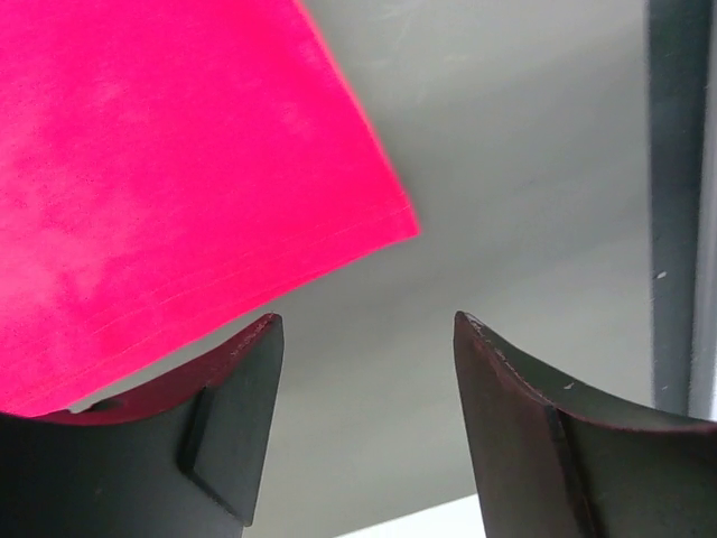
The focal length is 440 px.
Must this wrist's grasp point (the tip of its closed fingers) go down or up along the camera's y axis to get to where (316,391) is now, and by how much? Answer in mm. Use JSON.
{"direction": "down", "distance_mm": 50}

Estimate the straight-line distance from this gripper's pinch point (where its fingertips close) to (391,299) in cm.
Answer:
7.1

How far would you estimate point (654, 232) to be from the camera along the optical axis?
214mm

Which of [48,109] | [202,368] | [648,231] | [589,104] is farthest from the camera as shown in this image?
[648,231]

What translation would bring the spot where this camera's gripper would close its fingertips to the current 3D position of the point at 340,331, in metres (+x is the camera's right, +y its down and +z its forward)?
(-0.014, 0.013, 0.078)

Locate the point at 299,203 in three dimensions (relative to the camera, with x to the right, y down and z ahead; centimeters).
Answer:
(-2.7, -2.8, 18.4)

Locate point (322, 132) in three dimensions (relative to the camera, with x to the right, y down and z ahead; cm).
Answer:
(-1.6, -5.3, 16.9)

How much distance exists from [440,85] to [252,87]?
0.231ft

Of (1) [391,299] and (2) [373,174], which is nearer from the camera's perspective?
(2) [373,174]

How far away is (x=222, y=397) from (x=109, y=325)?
0.148 meters

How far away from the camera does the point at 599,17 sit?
15.9cm

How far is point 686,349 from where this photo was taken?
270mm

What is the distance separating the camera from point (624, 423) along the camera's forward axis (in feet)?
0.200

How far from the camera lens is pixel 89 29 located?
143 mm

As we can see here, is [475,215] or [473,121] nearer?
[473,121]

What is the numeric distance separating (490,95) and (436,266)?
79 mm

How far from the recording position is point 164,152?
0.547 ft

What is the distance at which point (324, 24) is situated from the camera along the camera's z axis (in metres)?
0.151

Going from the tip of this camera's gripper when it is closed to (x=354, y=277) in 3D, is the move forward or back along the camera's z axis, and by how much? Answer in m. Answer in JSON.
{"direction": "forward", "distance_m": 0.060}

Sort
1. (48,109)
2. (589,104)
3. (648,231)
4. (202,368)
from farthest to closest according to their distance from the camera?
1. (648,231)
2. (589,104)
3. (48,109)
4. (202,368)

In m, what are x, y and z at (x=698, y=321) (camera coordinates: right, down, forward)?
(0.198, 0.030, 0.256)

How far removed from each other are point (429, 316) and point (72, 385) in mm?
188

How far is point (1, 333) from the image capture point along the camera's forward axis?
0.666ft

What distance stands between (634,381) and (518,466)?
23.8cm

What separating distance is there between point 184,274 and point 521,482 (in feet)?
0.534

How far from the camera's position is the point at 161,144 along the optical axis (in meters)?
0.165

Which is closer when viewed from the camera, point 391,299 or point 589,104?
point 589,104
